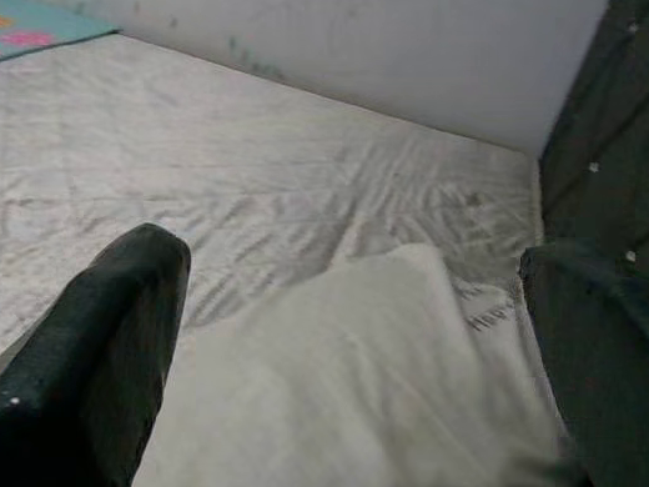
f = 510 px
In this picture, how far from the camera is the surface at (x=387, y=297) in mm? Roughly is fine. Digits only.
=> 472
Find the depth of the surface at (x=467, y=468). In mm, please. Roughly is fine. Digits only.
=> 334
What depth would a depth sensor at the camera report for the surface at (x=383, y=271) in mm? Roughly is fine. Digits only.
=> 536
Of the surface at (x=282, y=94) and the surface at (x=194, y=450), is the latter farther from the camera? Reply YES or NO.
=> NO
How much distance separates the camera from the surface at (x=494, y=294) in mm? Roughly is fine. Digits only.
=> 507
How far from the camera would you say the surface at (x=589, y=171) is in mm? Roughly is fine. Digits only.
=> 754
